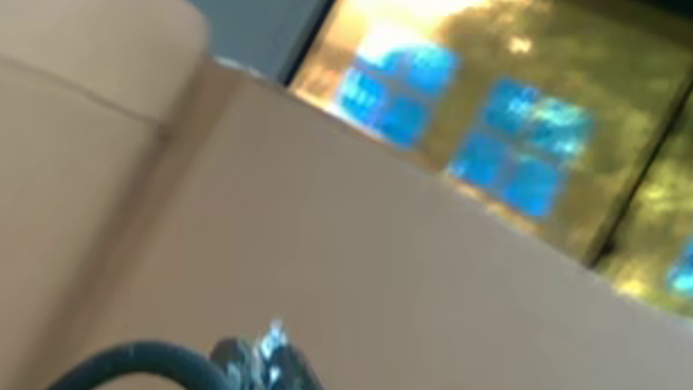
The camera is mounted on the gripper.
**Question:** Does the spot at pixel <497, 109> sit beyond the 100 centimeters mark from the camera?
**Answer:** yes

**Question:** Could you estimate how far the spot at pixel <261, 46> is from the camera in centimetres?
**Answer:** Close to 236 centimeters.

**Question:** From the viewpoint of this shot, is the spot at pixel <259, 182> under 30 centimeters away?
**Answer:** no

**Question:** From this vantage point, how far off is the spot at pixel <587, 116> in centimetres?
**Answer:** Roughly 218 centimeters from the viewpoint.

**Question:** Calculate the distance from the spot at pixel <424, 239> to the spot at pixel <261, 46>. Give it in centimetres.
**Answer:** About 175 centimeters apart.

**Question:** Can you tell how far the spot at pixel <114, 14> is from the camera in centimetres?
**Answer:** Approximately 69 centimeters.

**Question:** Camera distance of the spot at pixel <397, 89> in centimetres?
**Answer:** About 233 centimeters from the camera.

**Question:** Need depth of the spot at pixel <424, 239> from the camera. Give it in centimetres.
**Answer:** Somewhere near 73 centimeters.

